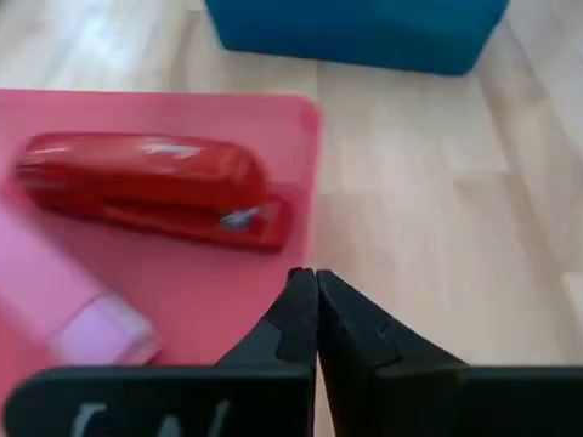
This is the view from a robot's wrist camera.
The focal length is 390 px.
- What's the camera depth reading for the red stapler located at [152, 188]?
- around 8.6 inches
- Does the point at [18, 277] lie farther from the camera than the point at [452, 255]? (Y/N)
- N
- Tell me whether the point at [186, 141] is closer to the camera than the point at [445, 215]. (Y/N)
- Y
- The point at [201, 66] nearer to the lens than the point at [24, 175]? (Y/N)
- N
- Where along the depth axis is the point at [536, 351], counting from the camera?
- around 7.7 inches
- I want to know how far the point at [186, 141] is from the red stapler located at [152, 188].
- around 1.3 inches
